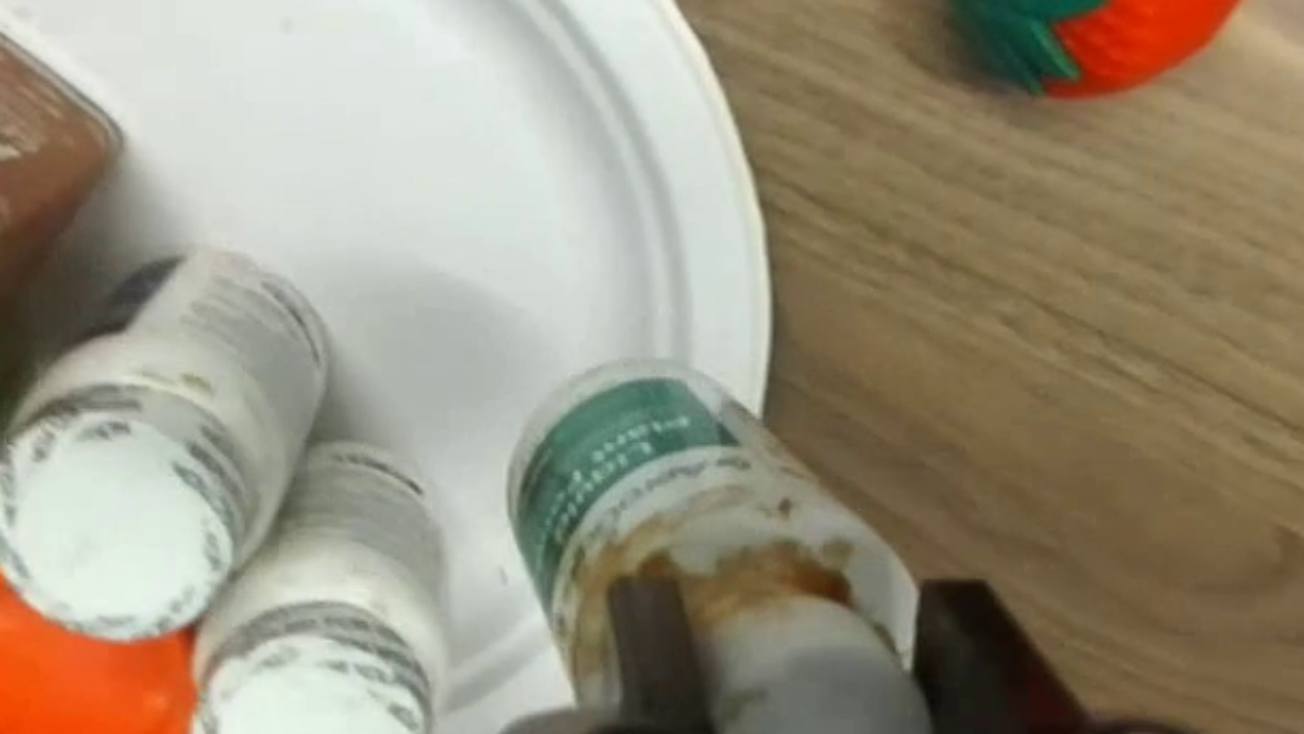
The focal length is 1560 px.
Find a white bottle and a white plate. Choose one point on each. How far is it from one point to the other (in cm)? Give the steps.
White bottle: pixel (152, 441), depth: about 24.0 cm
White plate: pixel (371, 30), depth: about 29.4 cm
Offset across the image: about 8.3 cm
Depth offset = 29.4 - 24.0 = 5.4 cm
Straight-line distance = sqrt(offset across the image^2 + depth offset^2) = sqrt(8.3^2 + 5.4^2) = 9.9 cm
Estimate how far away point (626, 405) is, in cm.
21.9
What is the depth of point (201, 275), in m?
0.29
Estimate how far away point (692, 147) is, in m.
0.28
